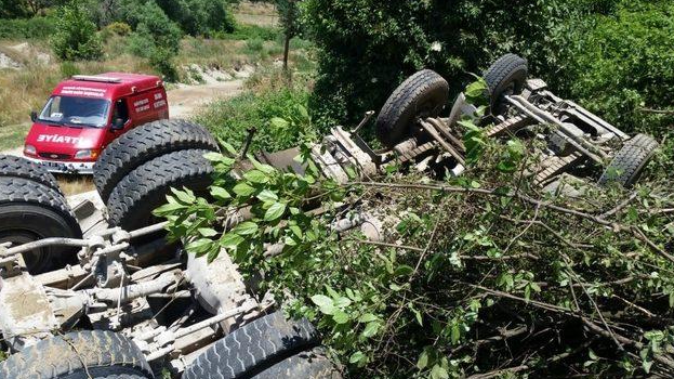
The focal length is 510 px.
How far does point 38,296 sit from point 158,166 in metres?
1.36

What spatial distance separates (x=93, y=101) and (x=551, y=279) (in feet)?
32.2

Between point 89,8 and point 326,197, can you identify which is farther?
point 89,8

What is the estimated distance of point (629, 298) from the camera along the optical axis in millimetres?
2871

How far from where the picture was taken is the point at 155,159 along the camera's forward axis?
4238 millimetres

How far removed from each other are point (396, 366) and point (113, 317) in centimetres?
183

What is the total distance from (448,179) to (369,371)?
1154mm

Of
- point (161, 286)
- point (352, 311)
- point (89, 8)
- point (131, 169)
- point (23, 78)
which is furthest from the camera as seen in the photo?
point (89, 8)

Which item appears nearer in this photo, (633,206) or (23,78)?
(633,206)

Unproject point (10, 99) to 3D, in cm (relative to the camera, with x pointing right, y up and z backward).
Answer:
(-1080, 299, -1696)

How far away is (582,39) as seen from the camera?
1051cm

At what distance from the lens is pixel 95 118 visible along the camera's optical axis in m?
9.94

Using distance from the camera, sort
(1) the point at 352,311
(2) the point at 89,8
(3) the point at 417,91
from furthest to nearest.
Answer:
(2) the point at 89,8 > (3) the point at 417,91 > (1) the point at 352,311

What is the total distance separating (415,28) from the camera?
10.0 meters

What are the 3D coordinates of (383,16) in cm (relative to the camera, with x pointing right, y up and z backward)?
(92, 342, -1011)

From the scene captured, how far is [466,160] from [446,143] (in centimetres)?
323

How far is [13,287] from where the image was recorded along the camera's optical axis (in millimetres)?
3223

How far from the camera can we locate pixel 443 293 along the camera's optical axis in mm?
2861

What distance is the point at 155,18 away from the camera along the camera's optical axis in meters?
42.9

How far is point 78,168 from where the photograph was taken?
30.3ft

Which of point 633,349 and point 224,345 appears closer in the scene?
point 633,349

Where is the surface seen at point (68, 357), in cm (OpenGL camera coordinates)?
(-132, -82, -252)

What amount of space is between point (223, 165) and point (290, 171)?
0.32m
